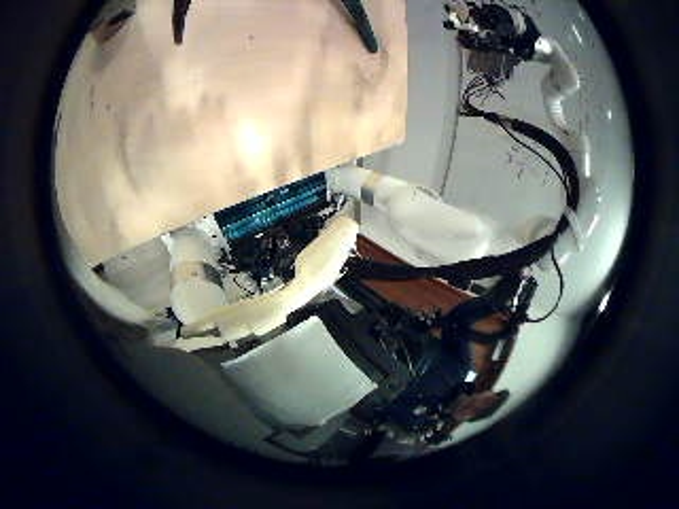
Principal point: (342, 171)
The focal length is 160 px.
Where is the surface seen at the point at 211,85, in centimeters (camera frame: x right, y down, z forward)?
(-21.6, -14.2, 19.6)

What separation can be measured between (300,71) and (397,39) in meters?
0.459

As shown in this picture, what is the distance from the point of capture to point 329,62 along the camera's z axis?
339mm

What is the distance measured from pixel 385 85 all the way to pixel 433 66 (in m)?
0.679

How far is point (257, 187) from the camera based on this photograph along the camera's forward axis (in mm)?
315

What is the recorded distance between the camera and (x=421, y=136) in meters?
1.064

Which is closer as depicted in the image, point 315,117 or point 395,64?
point 315,117

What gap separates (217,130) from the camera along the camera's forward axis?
0.753 feet

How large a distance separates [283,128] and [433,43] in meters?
1.136

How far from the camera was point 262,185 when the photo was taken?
32.2 cm

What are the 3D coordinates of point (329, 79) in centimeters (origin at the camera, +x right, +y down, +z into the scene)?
(-2.9, -22.3, 35.5)

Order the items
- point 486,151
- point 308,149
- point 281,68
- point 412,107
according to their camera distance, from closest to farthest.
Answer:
point 281,68, point 308,149, point 486,151, point 412,107

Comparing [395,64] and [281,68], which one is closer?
[281,68]

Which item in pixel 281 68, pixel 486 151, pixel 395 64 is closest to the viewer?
pixel 281 68

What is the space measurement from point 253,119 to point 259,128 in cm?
2.1

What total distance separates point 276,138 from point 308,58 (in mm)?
190

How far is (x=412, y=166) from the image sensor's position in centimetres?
118.2

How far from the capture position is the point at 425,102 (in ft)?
3.171

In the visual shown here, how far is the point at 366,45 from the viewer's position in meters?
0.388

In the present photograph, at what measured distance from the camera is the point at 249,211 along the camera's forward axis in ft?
1.210

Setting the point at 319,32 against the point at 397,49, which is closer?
the point at 319,32

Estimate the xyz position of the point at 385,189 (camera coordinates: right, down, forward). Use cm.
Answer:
(10.8, 4.5, 39.3)

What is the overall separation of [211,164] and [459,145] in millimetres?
1190
